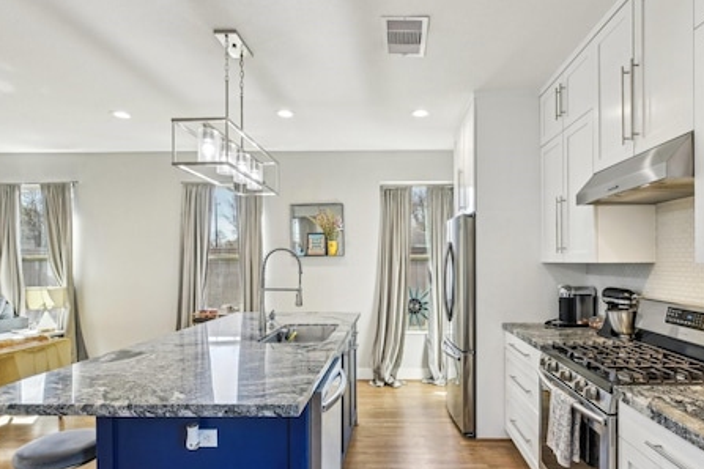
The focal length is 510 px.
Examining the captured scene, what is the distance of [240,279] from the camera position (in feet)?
18.9

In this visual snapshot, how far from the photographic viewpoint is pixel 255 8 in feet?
8.31

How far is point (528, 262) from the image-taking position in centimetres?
359

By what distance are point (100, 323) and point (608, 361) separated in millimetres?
5513

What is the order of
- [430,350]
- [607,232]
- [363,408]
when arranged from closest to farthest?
[607,232] → [363,408] → [430,350]

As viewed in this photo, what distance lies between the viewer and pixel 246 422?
1.74 m

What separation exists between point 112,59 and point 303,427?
2.60 meters

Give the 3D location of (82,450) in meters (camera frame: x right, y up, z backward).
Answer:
(-1.02, -0.82, -1.97)

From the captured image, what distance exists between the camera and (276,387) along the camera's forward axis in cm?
173

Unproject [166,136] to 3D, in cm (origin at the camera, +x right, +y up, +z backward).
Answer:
(-183, 97, -522)

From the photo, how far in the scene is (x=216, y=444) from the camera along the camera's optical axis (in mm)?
1729

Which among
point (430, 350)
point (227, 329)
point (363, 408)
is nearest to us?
point (227, 329)

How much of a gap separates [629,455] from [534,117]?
261 centimetres

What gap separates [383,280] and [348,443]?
7.36 feet

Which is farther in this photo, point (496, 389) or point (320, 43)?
point (496, 389)

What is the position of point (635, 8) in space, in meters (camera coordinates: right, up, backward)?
(1.26, 1.00, -2.23)

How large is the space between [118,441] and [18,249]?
5120mm

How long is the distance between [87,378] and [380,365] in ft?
12.5

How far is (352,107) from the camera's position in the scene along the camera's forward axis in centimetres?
416

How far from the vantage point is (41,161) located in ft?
19.8

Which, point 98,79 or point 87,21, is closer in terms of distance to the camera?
point 87,21

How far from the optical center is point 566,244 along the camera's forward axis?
3101mm

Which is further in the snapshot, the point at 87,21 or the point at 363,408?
the point at 363,408
